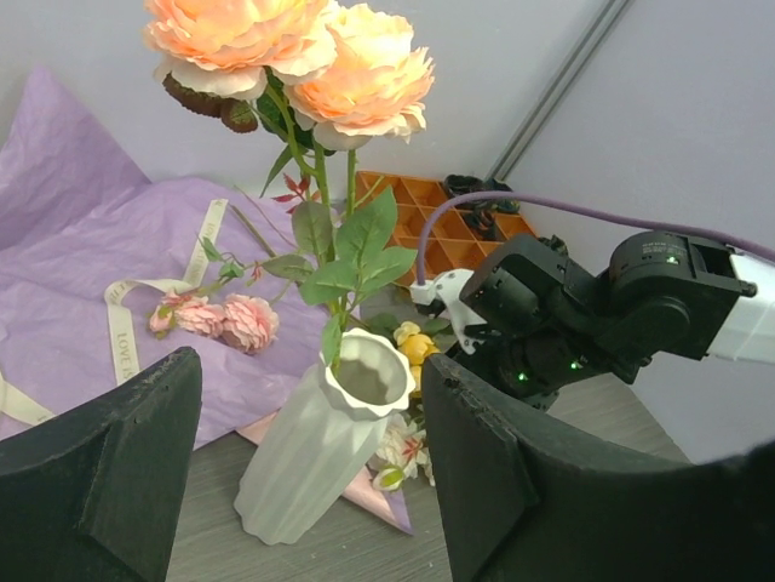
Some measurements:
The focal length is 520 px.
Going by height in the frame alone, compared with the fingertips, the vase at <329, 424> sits lower.
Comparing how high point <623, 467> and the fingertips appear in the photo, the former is lower.
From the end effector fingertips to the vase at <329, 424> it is 0.222 metres.
